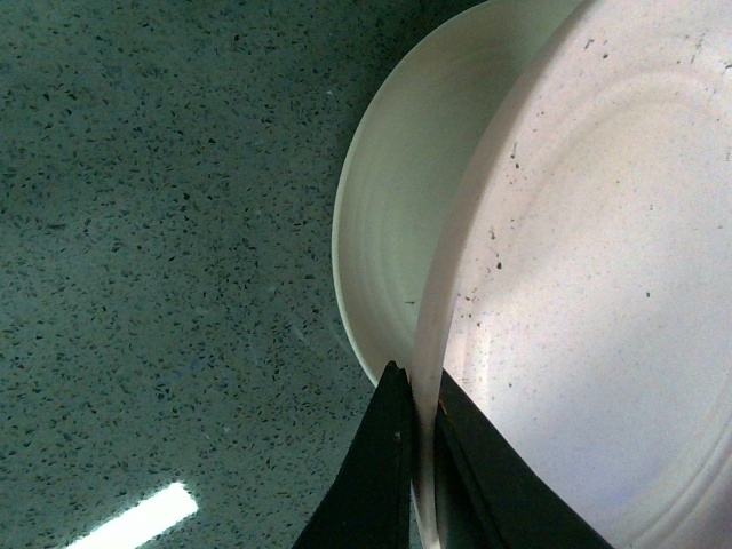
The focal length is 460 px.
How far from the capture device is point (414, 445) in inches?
3.24

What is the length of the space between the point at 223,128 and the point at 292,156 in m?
0.03

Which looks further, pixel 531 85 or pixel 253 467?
pixel 253 467

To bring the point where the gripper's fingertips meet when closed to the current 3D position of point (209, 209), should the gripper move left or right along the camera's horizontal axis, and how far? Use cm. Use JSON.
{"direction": "left", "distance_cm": 7.6}

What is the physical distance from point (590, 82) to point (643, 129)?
0.04m

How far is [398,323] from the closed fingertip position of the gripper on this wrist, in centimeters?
11.9

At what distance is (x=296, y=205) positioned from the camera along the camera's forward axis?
207mm

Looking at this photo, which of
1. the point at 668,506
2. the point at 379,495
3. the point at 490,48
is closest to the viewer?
the point at 379,495

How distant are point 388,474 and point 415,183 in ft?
0.54

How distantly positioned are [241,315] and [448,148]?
124mm

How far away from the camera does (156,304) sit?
19.4cm

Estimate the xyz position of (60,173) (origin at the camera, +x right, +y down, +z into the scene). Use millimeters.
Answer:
(-120, -42, 177)

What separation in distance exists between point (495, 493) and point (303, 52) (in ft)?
0.64

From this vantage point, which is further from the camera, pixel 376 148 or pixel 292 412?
pixel 292 412

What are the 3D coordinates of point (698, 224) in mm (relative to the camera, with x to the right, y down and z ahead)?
(111, -19, 151)

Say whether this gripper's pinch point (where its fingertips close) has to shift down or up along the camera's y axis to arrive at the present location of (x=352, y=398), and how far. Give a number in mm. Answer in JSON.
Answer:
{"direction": "down", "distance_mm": 37}

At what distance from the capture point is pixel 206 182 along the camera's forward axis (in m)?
0.19

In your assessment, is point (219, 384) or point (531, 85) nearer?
point (531, 85)

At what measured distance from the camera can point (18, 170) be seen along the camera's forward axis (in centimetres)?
17.3

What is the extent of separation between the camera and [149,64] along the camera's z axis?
0.18m

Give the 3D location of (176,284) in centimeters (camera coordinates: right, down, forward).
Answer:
(-8.1, 0.1, 19.6)

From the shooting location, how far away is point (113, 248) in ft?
0.61

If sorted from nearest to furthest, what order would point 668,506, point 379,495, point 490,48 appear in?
1. point 379,495
2. point 668,506
3. point 490,48

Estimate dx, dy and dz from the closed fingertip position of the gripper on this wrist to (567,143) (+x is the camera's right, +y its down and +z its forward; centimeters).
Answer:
(4.4, -5.7, 1.7)

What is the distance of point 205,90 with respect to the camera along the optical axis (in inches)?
7.46

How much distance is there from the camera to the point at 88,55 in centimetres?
17.6

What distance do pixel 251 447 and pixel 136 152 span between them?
0.14m
